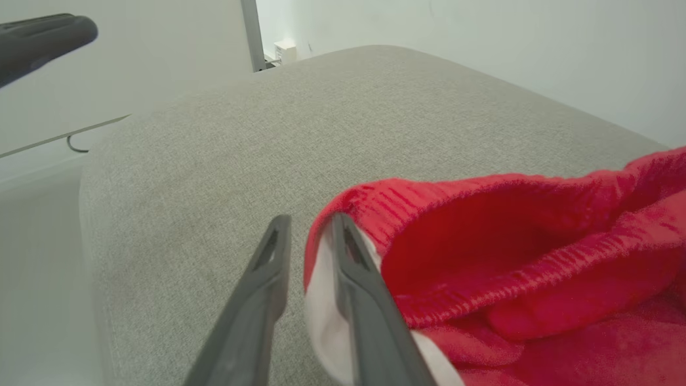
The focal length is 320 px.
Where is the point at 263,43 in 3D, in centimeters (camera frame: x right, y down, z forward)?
(-26.2, -49.0, 106.0)

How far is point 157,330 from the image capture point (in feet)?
0.557

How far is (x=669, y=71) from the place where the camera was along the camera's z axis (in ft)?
1.290

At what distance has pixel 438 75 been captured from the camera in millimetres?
402

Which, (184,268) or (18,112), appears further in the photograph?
(18,112)

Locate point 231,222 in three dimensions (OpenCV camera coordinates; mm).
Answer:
(-83, 22, 230)

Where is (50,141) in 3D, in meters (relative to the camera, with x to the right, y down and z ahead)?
(-0.781, -0.140, 0.793)

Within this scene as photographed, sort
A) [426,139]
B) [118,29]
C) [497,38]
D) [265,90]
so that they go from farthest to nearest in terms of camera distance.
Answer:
1. [118,29]
2. [497,38]
3. [265,90]
4. [426,139]

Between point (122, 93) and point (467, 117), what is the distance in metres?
0.931

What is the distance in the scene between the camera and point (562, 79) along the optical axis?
494 mm

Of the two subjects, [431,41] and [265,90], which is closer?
[265,90]

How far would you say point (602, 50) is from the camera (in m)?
0.442

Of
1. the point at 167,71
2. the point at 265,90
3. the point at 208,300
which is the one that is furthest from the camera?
the point at 167,71

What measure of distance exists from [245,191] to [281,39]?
0.987 m

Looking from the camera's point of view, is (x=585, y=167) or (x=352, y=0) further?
(x=352, y=0)

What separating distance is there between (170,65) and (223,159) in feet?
2.557

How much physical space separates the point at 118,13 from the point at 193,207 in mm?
824

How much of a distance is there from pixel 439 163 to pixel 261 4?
97.6 cm

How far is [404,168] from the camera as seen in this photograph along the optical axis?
9.86 inches

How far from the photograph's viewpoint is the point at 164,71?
2.923ft

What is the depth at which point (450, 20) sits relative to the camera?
1.988ft

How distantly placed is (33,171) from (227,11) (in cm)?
69.4

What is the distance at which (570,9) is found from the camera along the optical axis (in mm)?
456
